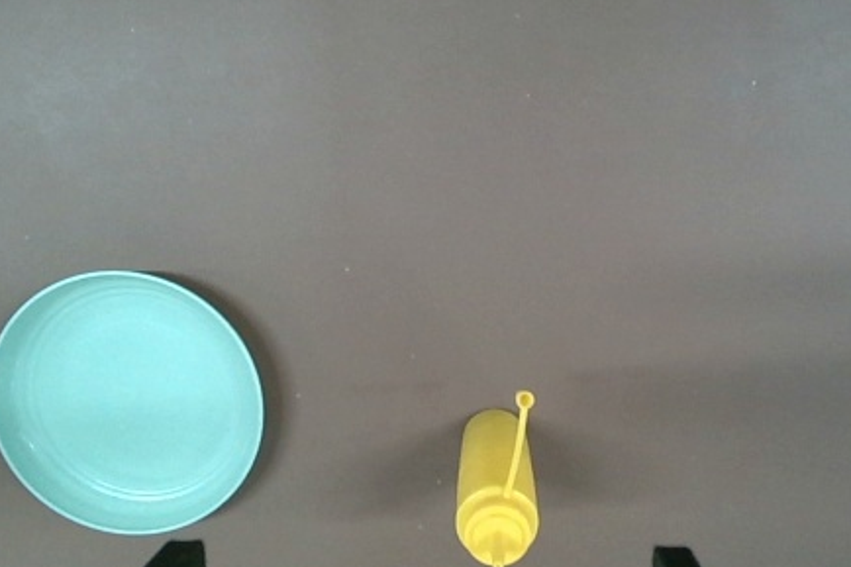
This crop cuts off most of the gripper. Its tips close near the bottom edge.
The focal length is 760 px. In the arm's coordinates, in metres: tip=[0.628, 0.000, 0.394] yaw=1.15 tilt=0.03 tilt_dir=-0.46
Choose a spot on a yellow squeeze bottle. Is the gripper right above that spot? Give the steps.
Yellow squeeze bottle: pixel (495, 518)
Going straight down, the gripper lands at: (465, 291)
Offset right in the picture ~ 0.017 m
Offset up in the picture ~ -0.109 m
Picture right, in the arm's axes = (cos(yaw), sin(yaw)) = (cos(1.15), sin(1.15)) = (0.408, 0.913)
Picture up, in the arm's axes = (-sin(yaw), cos(yaw)) = (-0.913, 0.408)
Move = offset right * picture right + offset up * picture up = 0.017 * (0.408, 0.913) + (-0.109) * (-0.913, 0.408) = (0.106, -0.029) m
Goal = tip + move = (0.628, 0.000) + (0.106, -0.029) = (0.734, -0.029) m
Length of the move = sqrt(0.106**2 + (-0.029)**2) = 0.110 m
Lined up (within 0.02 m)? 0.110 >= 0.02, so no
